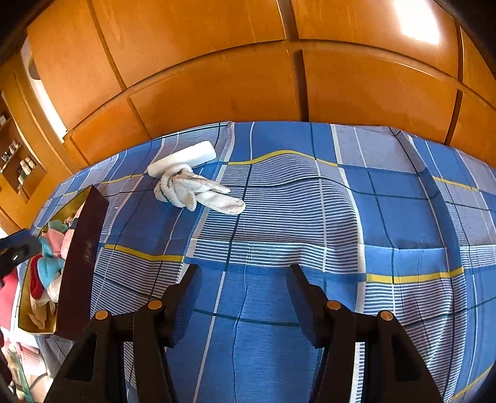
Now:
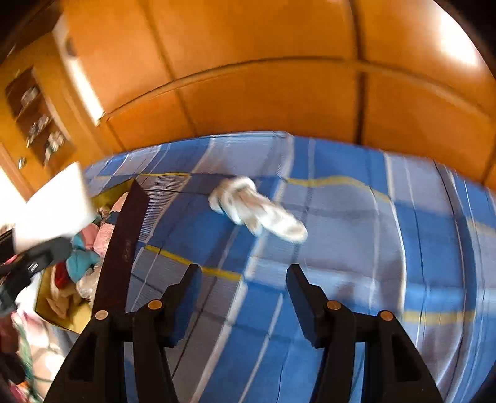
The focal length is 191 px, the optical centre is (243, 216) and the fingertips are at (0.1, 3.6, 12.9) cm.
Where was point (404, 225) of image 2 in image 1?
[357, 188]
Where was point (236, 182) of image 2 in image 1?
[174, 167]
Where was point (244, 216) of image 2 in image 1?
[182, 197]
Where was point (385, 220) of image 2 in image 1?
[333, 186]
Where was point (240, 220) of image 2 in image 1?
[180, 202]
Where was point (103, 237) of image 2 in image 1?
[67, 242]
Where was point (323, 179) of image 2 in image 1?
[264, 156]
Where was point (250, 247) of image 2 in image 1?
[190, 229]
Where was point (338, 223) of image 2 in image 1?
[280, 194]
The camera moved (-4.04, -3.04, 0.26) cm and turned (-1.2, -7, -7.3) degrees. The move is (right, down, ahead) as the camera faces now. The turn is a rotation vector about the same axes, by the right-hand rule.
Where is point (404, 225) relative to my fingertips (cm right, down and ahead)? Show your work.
Match in image 1: (357, 188)
Lens distortion: too large to triangulate
Depth: about 18.0 cm
Right of the camera: about 20.6 cm
Down from the camera: about 1.1 cm
Offset = (right, down, depth) - fingertips = (20.6, 1.1, 18.0) - (0.1, 3.6, 12.9) = (20.5, -2.5, 5.1) cm
Between the fingers? no
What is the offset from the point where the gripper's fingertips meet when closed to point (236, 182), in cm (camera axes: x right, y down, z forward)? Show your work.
Match in image 1: (174, 167)
Lens distortion: too large to triangulate
Depth: about 22.2 cm
Right of the camera = (x - centre x) * depth / focal length = (236 - 243) * 22.2 / 191 = -0.8 cm
Down from the camera = (y - centre y) * depth / focal length = (182 - 216) * 22.2 / 191 = -4.0 cm
Offset = (right, down, depth) - fingertips = (-0.8, -4.0, 22.2) - (0.1, 3.6, 12.9) = (-0.9, -7.6, 9.3) cm
Between the fingers? no
